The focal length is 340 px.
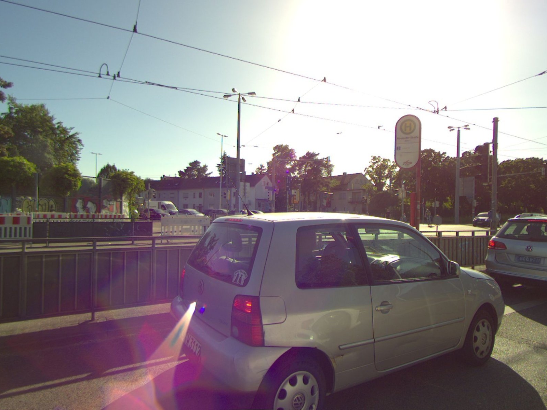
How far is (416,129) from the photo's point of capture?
7.61 metres

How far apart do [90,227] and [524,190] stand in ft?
267

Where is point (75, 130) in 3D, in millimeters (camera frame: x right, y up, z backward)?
(-27041, 9791, -44896)

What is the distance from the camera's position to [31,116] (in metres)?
39.4

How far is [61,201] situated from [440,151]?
252ft

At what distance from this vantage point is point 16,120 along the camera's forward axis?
42545mm

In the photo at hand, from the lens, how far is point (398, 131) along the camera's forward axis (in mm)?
7777

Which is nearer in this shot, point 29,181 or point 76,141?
point 29,181

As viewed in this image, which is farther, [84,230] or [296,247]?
[84,230]

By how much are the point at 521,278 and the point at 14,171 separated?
23.2m

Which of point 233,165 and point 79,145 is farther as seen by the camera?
point 79,145

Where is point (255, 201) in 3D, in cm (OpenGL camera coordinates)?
(-414, 76, -7560)

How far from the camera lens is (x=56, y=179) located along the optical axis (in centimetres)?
2129

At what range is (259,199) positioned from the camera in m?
77.0

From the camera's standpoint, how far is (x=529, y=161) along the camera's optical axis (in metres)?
70.1

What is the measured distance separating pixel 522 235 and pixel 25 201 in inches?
938

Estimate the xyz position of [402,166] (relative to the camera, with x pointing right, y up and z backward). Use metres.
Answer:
(2.92, 0.83, -7.74)

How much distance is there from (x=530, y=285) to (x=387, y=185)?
66.9 m

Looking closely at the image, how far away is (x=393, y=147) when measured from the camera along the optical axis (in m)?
7.82

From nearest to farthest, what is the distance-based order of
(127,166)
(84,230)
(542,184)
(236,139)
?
(84,230), (127,166), (236,139), (542,184)

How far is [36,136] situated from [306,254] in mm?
46742

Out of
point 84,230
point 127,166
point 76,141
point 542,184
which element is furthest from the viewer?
point 542,184

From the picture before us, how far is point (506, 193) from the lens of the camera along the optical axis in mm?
66463
